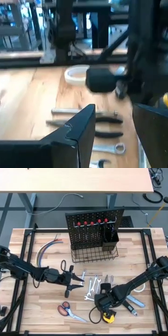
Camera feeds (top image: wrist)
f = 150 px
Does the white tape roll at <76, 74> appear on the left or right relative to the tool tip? Left
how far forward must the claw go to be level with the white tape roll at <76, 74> 37.3 cm
